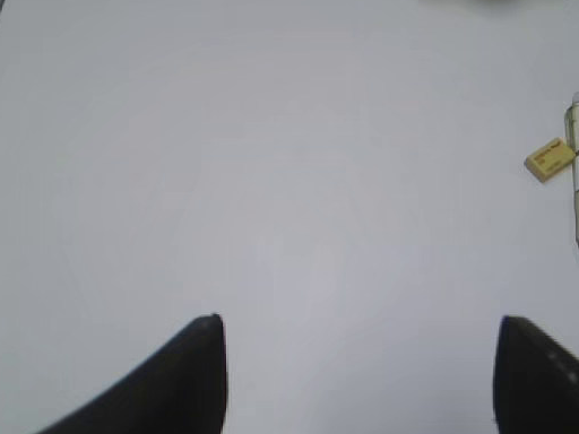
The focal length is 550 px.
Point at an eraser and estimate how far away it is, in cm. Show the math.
Location: (553, 156)
Endpoints: (531, 172), (568, 146)
Span in pixels = sqrt((568 - 531)^2 + (172 - 146)^2) = 45 px
True span ≈ 3.4 cm
Distance from the camera = focal length * true span / span in pixels = 550 * 3.4 / 45 = 41.6 cm
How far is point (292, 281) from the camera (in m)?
0.390
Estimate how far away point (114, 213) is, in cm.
41.7
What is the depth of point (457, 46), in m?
0.486
